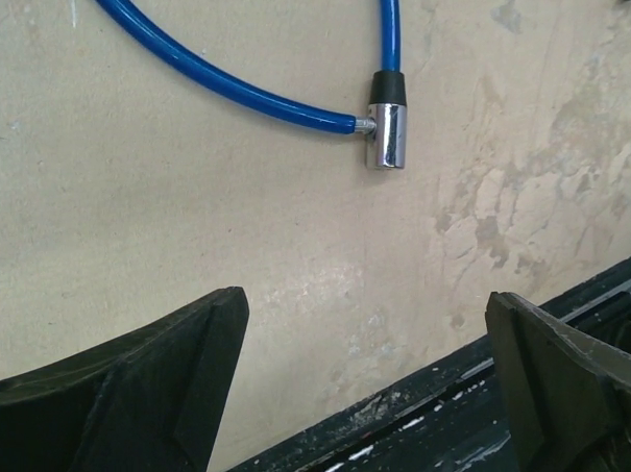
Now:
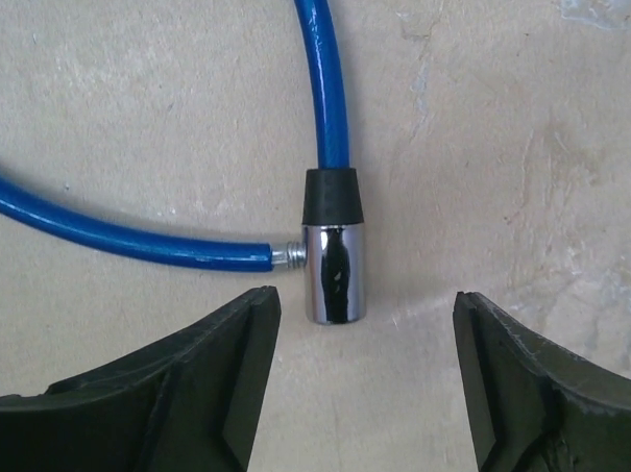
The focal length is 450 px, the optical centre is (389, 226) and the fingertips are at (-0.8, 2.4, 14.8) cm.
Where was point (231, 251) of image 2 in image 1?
[327, 115]
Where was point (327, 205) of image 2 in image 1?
[394, 91]
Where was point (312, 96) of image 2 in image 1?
[379, 25]
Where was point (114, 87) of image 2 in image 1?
out of view
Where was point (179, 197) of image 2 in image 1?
[285, 76]
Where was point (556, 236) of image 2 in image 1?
[484, 141]
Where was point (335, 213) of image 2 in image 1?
[397, 97]
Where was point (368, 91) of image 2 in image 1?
[402, 34]
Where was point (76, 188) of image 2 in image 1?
[211, 54]
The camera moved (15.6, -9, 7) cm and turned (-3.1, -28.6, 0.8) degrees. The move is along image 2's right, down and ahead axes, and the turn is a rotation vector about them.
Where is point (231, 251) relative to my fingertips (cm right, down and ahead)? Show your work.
Same point in image 1: (327, 115)
Lens distortion: small
Without the rotation = (327, 115) rotated by (3.1, 28.6, -0.8) degrees = (559, 80)
Shift in x = 559 - 231 = 328 px
Pixels from centre = 559 - 389 = 170 px
Depth = (focal length · move right - pixels from centre · move ahead) / shift = (450 · 15.6 - 170 · 7) / 328 = (7020 - 1190) / 328 = 5830 / 328 = 17.8 cm
Right of the camera = (x - centre x) · depth / focal length = (231 - 389) · 17.8 / 450 = -6.2 cm
Down from the camera = (y - centre y) · depth / focal length = (251 - 226) · 17.8 / 450 = 1.0 cm
Offset = (right, down, depth) - fingertips = (-6.2, 1.0, 17.8) - (-0.8, 2.4, 14.8) = (-5.4, -1.4, 3.0) cm
Between the fingers? no
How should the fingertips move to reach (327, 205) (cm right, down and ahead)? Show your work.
Same point in image 1: (394, 91)
Lens distortion: small
Without the rotation = (394, 91) rotated by (3.1, 28.6, -0.8) degrees = (641, 40)
Shift in x = 641 - 327 = 314 px
Pixels from centre = 641 - 389 = 252 px
Depth = (focal length · move right - pixels from centre · move ahead) / shift = (450 · 15.6 - 252 · 7) / 314 = (7020 - 1764) / 314 = 5256 / 314 = 16.7 cm
Right of the camera = (x - centre x) · depth / focal length = (327 - 389) · 16.7 / 450 = -2.3 cm
Down from the camera = (y - centre y) · depth / focal length = (205 - 226) · 16.7 / 450 = -0.8 cm
Offset = (right, down, depth) - fingertips = (-2.3, -0.8, 16.7) - (-0.8, 2.4, 14.8) = (-1.5, -3.2, 1.9) cm
Between the fingers? no
